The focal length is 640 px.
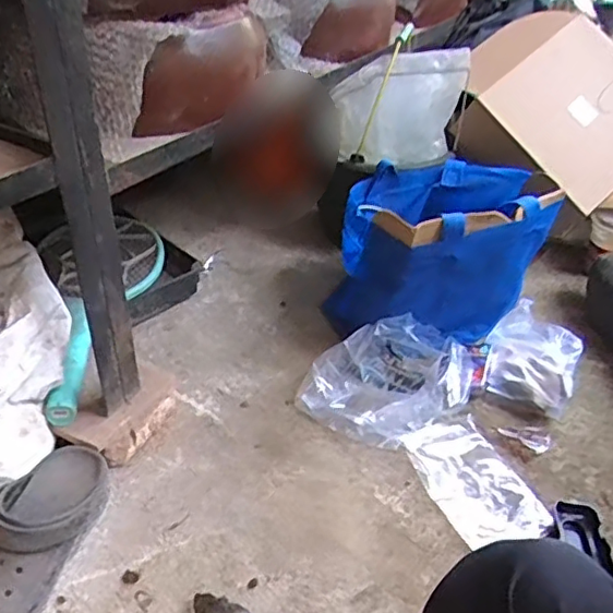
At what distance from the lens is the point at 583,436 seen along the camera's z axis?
0.861 metres

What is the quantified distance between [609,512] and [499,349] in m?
0.262

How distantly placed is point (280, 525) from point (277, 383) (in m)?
0.226

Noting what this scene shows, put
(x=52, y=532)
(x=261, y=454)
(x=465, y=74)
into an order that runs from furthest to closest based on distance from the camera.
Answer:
(x=465, y=74)
(x=261, y=454)
(x=52, y=532)

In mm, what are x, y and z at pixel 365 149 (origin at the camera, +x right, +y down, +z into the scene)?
(96, -253, 1042)

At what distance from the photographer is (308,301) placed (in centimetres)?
107.2

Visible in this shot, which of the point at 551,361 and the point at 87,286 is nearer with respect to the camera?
the point at 87,286

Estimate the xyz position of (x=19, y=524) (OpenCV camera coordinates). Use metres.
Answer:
(-0.281, 0.213, 0.630)

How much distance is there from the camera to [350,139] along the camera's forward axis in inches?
41.06

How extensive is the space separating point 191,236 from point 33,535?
722mm

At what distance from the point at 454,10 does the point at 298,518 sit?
1.214 m

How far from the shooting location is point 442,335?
900 millimetres

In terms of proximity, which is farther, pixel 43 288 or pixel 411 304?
pixel 411 304

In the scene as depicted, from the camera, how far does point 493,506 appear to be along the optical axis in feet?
2.493

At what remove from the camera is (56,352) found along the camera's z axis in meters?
0.733

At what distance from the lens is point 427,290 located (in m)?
0.913

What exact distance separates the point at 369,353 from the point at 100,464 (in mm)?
389

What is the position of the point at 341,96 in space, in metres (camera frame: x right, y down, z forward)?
(0.057, -0.339, 1.041)

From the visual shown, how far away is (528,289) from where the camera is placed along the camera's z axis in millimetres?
1122

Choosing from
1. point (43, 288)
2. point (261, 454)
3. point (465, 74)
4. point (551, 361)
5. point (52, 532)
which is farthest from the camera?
point (465, 74)

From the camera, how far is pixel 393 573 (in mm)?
696

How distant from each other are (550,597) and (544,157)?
131.3 centimetres

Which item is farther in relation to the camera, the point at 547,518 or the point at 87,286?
the point at 547,518
